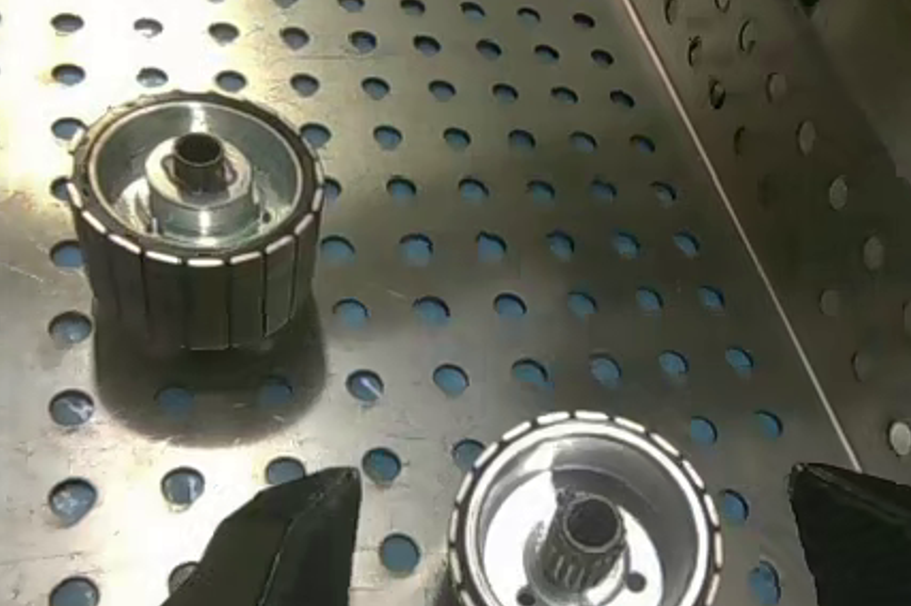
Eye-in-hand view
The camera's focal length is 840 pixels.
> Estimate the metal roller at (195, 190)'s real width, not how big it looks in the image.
3.4 cm.
